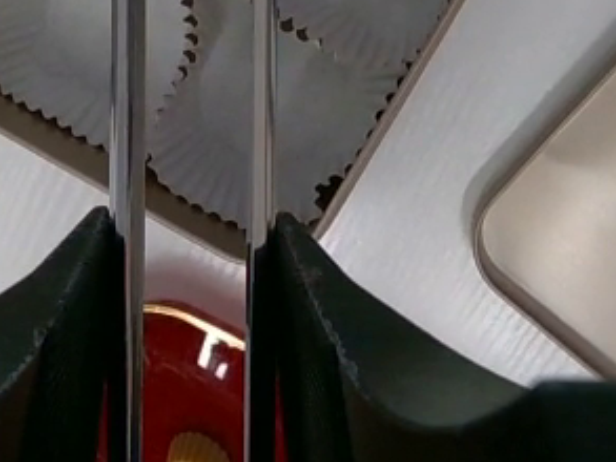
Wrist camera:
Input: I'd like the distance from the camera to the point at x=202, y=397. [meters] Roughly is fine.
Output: 0.30m
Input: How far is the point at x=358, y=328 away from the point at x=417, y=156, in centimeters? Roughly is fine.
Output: 18cm
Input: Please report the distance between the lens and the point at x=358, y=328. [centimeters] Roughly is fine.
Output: 9cm
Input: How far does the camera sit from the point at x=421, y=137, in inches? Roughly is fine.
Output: 11in
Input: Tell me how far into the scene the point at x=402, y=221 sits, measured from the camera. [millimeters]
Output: 277mm
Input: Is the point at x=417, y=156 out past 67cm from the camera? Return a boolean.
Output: False
